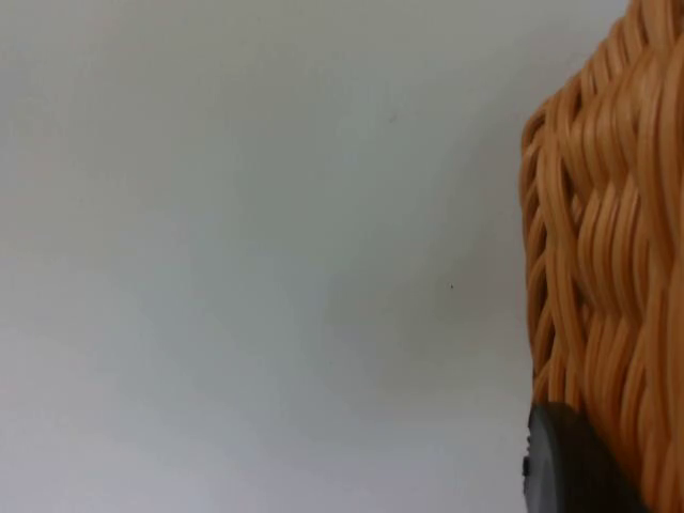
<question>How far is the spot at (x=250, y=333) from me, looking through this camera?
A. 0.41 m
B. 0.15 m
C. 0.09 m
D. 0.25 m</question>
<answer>D. 0.25 m</answer>
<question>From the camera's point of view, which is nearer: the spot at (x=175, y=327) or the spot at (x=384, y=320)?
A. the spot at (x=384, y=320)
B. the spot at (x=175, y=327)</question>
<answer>B. the spot at (x=175, y=327)</answer>
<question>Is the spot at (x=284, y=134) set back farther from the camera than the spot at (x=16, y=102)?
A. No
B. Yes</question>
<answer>B. Yes</answer>
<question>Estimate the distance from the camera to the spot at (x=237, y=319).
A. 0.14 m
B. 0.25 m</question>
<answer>B. 0.25 m</answer>
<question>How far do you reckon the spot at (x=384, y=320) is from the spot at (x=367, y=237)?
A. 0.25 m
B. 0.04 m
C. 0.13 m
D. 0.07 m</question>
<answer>B. 0.04 m</answer>
